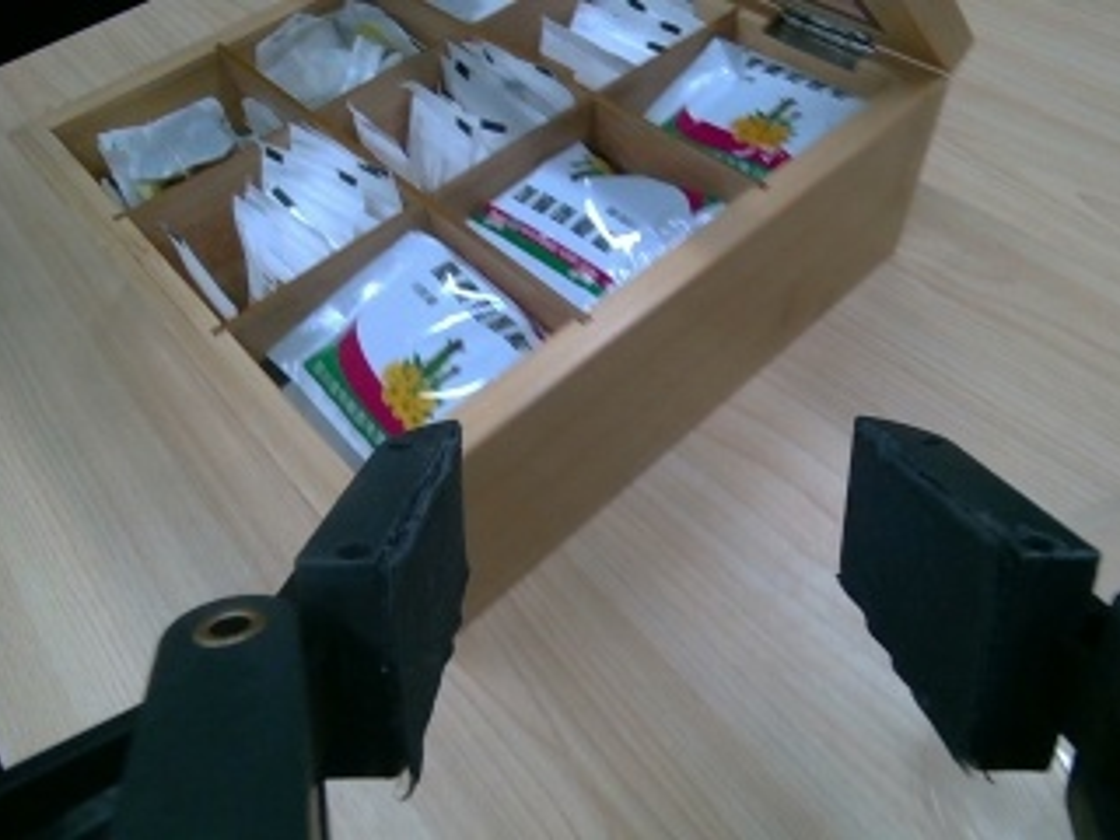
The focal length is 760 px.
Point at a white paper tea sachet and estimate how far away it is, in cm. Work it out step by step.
Location: (414, 337)
Endpoints: (323, 414), (483, 278)
Span in pixels = √((483 − 323)² + (414 − 278)²) = 210 px
Actual span ≈ 5.7 cm
Depth = focal length × actual span / span in pixels = 760 × 5.7 / 210 = 20.6 cm
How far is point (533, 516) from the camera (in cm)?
21.5
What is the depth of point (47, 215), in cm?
35.9
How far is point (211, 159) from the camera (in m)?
0.263
